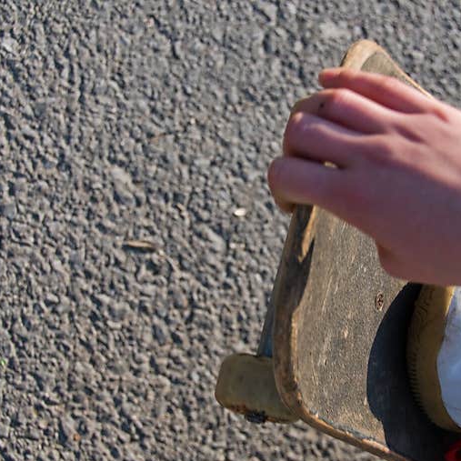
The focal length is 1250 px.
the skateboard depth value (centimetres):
66
